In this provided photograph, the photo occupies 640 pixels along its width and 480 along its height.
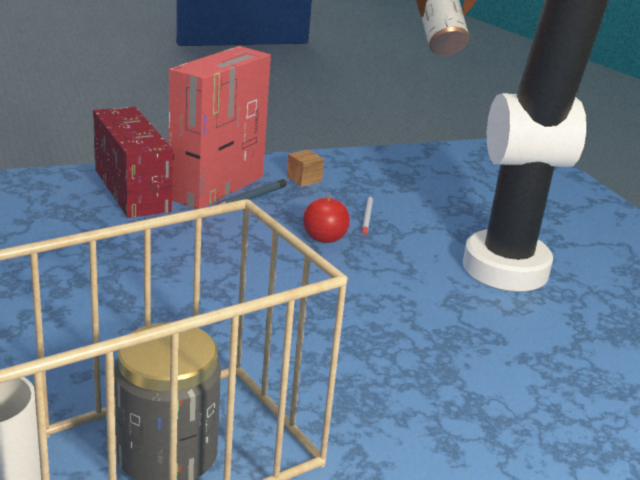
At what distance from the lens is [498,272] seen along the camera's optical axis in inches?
43.14

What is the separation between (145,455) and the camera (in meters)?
0.743

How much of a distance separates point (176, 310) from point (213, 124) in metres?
0.299

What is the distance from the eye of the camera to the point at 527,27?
16.527ft

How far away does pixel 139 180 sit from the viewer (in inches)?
46.17

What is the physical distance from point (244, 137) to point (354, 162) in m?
0.227

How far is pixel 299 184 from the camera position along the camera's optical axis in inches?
52.34

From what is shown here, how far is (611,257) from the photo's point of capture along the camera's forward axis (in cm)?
121.3

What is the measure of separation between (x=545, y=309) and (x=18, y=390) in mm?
630

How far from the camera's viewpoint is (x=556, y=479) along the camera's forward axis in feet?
2.674

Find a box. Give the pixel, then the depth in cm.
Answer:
[133, 161], 115.6 cm

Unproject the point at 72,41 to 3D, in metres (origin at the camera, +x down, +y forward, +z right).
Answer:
(-0.940, 4.250, -1.172)

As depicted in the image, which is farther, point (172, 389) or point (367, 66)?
point (367, 66)

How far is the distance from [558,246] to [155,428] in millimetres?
694

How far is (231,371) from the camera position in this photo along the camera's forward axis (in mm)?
685

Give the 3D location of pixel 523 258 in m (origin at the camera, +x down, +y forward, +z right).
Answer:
(0.023, 1.110, 0.252)

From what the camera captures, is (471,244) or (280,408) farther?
(471,244)
